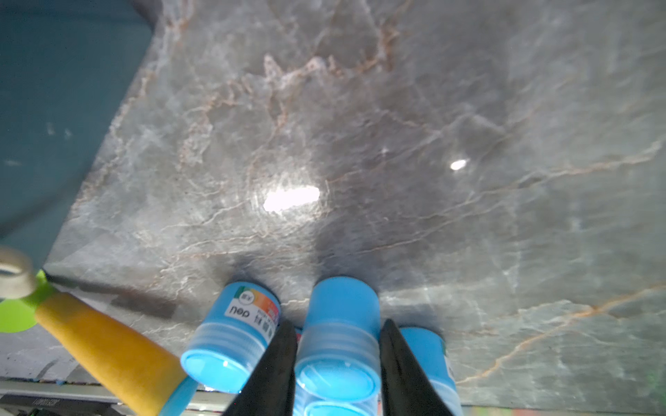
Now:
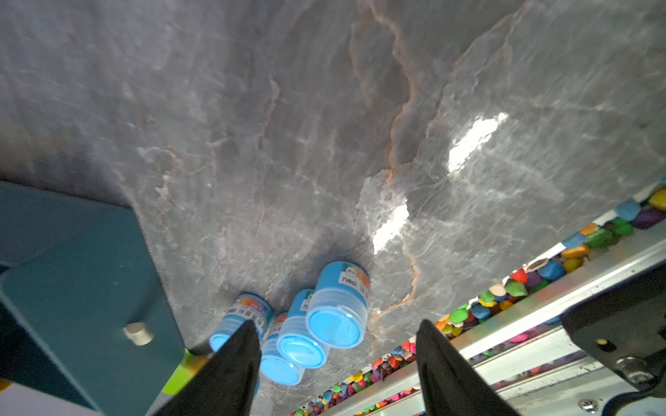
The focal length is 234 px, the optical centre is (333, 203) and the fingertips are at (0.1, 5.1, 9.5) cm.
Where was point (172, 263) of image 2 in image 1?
[151, 173]
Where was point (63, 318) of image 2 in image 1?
out of view
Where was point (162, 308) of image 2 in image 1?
[53, 216]
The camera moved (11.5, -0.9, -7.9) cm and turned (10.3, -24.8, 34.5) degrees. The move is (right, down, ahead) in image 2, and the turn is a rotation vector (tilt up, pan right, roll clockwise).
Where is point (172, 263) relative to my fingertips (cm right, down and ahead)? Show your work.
Match in image 1: (151, 173)
Lens distortion: small
Without the rotation = (151, 173) rotated by (-10.3, 24.8, -34.5) degrees = (295, 279)
Shift in x = 295 - 172 = 123 px
Pixels from centre = 295 - 333 = -38 px
Depth = (focal length * move right - pixels from centre * move ahead) / shift = (234 * 11.5 - (-38) * (-7.9)) / 123 = (2691 - 300.2) / 123 = 2390.8 / 123 = 19.4 cm
Right of the camera ~ -13.4 cm
Down from the camera ~ 4.7 cm
Offset = (right, down, depth) - fingertips = (-13.4, 4.7, 19.4) - (0.1, 5.1, 9.5) = (-13.5, -0.4, 9.9) cm
Between the fingers? no
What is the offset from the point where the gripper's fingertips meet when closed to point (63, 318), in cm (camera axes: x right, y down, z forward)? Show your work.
Match in image 1: out of view, so can't triangulate
Depth ~ 13.7 cm
Right of the camera ~ -15.9 cm
Down from the camera ~ 6.3 cm
Offset = (right, down, depth) - fingertips = (-15.9, 6.3, 13.7) - (0.1, 5.1, 9.5) = (-16.0, 1.2, 4.2) cm
Between the fingers? no
